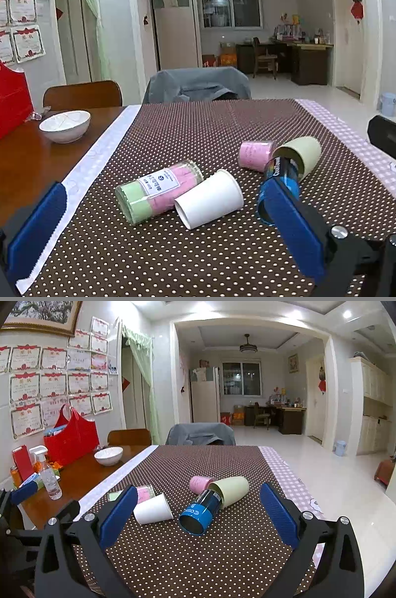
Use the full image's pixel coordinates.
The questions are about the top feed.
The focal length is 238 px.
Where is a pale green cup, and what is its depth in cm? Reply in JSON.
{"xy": [298, 155], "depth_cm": 35.9}
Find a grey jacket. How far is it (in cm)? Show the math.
Pixel: (198, 85)
Edge pixels: (146, 87), (249, 82)
Size in pixels = sqrt((249 - 146)**2 + (87 - 82)**2) = 103 px
Real size ~ 49.5 cm
Distance from the camera = focal length * real size / size in pixels = 238 * 49.5 / 103 = 114.4 cm
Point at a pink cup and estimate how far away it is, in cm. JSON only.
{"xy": [255, 155], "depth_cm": 42.5}
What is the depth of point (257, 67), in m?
4.31
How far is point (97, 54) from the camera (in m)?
2.39
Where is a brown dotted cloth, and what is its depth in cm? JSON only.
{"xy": [163, 272], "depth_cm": 25.3}
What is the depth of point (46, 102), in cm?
111.2
